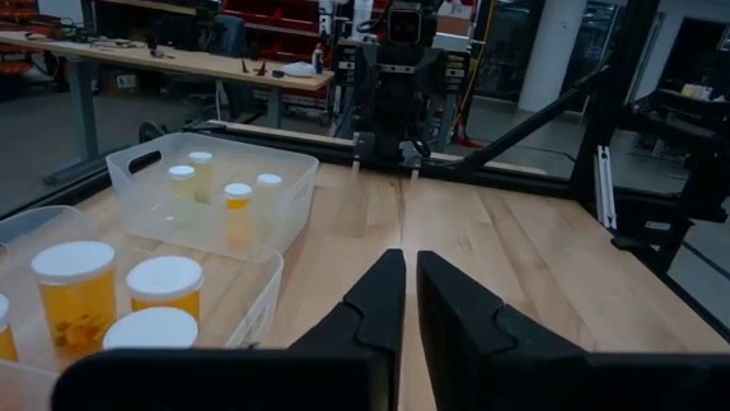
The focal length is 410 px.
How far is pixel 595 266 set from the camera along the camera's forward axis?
529 mm

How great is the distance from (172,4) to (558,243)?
189.51 inches

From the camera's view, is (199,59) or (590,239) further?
(199,59)

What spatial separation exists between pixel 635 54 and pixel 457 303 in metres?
0.76

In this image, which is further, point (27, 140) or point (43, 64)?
point (43, 64)

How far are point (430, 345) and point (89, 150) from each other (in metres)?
3.14

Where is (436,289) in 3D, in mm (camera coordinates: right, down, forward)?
(14, 17, 82)

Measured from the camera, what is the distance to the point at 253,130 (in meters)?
0.85

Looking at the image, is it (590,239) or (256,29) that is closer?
(590,239)

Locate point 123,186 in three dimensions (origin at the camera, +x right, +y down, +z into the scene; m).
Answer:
(-0.244, -0.019, 0.423)

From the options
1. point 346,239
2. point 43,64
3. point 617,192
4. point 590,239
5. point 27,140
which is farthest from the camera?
point 43,64

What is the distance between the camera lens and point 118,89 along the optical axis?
4282mm

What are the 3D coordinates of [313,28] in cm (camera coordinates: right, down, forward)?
(-53.1, -182.8, 424.7)

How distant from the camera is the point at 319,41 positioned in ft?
8.07

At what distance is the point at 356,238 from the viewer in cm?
51.2

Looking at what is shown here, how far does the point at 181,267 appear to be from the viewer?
29.3 cm

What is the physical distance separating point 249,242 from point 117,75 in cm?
466.6

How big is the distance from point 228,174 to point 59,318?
29.9 centimetres

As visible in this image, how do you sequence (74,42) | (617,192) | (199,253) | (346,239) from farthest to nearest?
(74,42) > (617,192) > (346,239) > (199,253)

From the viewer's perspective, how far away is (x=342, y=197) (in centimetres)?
62.7

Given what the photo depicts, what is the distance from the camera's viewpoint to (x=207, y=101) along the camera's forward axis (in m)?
3.80

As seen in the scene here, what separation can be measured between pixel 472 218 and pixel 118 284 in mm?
460

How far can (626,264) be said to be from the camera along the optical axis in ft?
1.80
